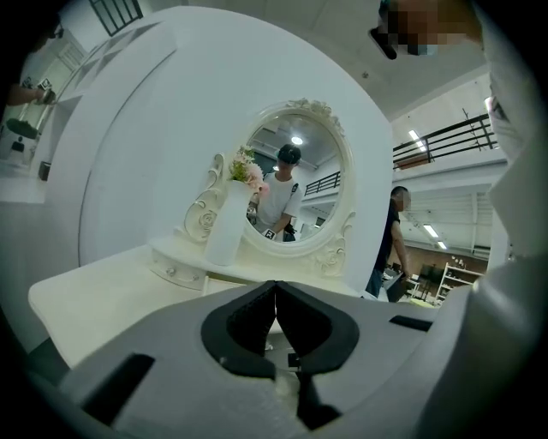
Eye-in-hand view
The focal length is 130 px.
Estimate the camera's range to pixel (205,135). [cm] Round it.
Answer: 39
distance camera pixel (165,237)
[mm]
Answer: 351
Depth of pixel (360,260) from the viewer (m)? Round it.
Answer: 0.58
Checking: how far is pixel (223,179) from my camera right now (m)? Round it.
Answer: 0.41
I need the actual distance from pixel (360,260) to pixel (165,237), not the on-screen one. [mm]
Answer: 858
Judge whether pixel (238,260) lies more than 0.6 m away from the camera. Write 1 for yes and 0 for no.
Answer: 0
